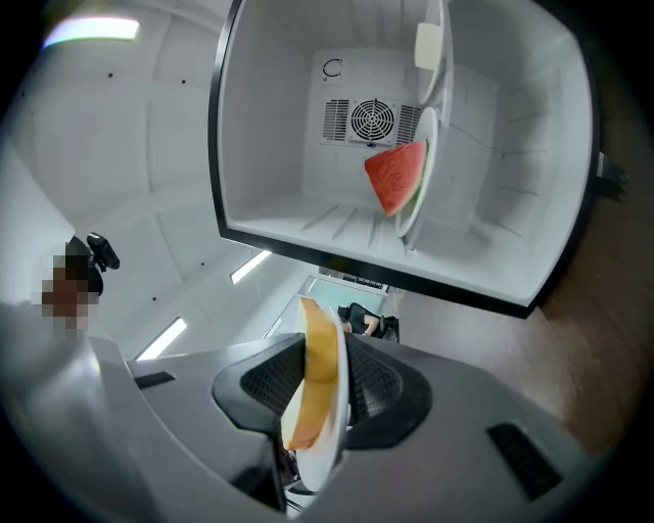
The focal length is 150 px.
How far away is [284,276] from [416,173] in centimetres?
450.4

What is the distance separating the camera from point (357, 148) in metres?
0.268

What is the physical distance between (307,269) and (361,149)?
456.1cm

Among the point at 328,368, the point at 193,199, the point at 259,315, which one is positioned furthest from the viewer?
the point at 259,315

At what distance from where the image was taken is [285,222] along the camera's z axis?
0.665ft

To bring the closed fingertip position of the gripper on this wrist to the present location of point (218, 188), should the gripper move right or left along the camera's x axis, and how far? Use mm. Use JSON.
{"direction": "left", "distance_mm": 140}

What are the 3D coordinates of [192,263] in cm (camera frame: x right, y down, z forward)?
(-247.5, 4.0, 232.6)

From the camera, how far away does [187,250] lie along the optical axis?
2.184 metres

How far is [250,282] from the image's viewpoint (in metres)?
3.628

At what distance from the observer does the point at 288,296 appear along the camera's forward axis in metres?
3.778

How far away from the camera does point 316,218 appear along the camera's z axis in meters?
0.223

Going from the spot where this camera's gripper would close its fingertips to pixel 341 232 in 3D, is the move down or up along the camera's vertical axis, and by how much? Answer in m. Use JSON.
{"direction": "up", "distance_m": 0.088}

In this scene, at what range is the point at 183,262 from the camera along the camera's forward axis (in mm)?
2139

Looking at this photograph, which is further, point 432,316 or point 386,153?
point 432,316

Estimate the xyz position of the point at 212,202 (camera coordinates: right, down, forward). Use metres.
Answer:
(-2.166, -1.099, 2.426)

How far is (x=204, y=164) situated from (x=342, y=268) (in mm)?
3288

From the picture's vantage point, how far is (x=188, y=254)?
2217mm

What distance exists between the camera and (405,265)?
0.473 feet

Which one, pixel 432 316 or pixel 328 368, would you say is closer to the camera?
pixel 328 368

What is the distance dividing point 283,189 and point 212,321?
146.16 inches

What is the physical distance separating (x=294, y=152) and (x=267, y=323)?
3.411m

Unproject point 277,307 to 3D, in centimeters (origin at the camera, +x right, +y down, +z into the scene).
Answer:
(-115.4, 110.3, 343.7)

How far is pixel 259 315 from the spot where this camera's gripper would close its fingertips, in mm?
3626

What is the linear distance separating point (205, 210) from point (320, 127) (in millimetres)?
3113

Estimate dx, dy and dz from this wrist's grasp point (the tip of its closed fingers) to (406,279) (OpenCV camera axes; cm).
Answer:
(9.0, -3.4, 4.3)

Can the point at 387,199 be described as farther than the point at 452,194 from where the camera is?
No

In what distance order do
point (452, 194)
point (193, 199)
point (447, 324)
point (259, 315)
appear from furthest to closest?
point (259, 315), point (193, 199), point (447, 324), point (452, 194)
